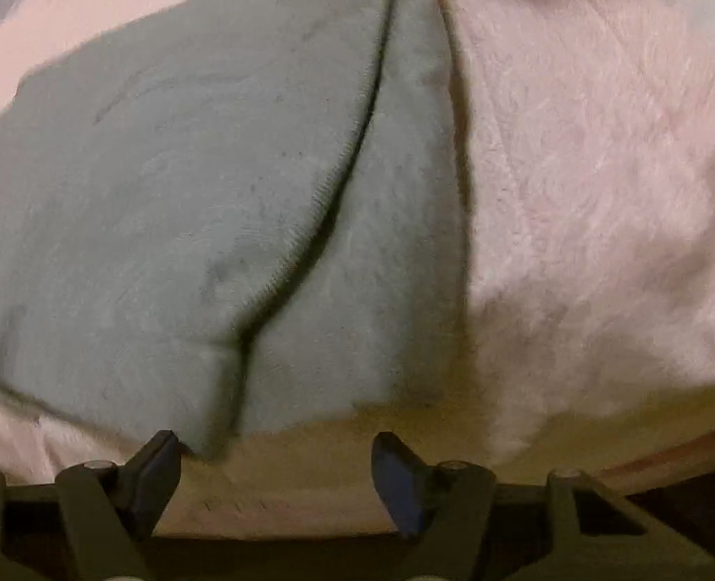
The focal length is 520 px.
In the comparison between the pink bedspread at (603, 168) and the grey fleece garment at (179, 181), the closer to the camera is the pink bedspread.
A string stretched from the grey fleece garment at (179, 181) to the pink bedspread at (603, 168) would measure 183 millimeters.
The spot at pixel (65, 374) lies at roughly 201 millimeters from the camera.
The depth gap between the spot at pixel (434, 208) and the farther spot at pixel (640, 19) is 26 millimeters.
The 3D distance between the spot at pixel (610, 369) and the spot at pixel (640, 19) comes to 165 millimeters.
Of the spot at pixel (145, 404) and the spot at pixel (610, 369), the more distant from the viewpoint is the spot at pixel (145, 404).
Taking the spot at pixel (639, 522) as the reference, the spot at pixel (426, 194) is farther away by 97 millimeters.
